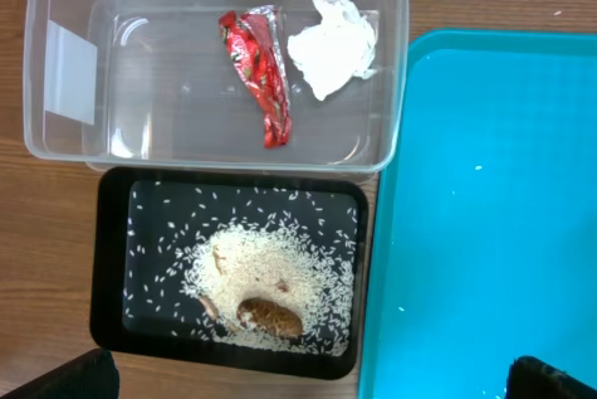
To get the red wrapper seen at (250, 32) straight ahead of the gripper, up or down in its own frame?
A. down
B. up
B
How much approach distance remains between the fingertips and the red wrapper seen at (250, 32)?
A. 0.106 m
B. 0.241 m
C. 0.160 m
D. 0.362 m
D
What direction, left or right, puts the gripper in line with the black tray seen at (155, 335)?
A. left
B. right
A
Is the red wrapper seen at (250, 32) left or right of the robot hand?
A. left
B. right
A
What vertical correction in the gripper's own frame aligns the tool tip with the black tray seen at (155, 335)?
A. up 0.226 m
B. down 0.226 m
B
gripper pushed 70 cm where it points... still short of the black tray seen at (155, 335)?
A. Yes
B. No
B
